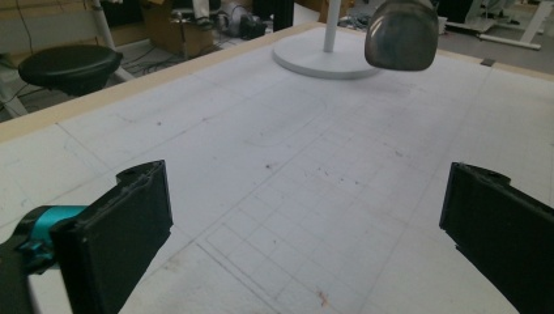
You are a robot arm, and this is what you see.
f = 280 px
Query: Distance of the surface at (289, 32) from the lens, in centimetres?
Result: 73.1 cm
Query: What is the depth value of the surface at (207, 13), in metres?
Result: 2.014 m
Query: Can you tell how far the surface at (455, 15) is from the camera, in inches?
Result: 122.3 in
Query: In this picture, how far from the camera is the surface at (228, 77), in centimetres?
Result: 45.6 cm
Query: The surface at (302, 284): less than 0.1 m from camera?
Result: no
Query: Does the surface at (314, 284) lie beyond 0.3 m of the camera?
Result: no
